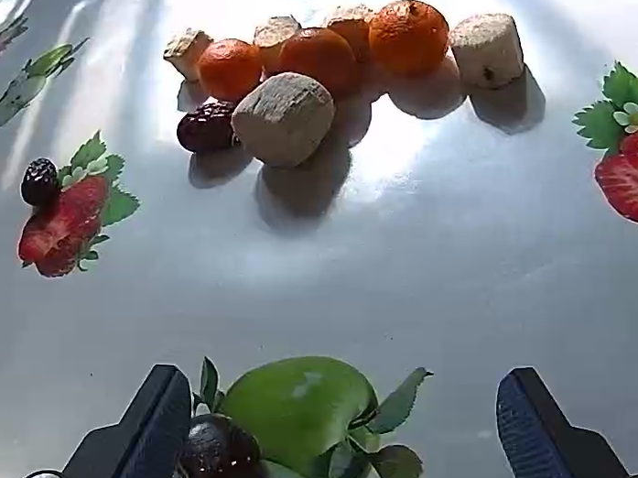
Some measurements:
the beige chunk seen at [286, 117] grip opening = 39 mm
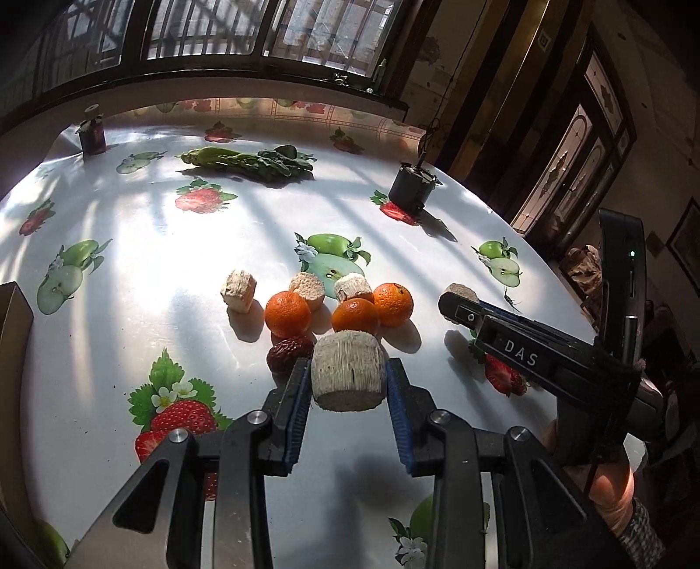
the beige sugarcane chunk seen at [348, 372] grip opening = 31 mm
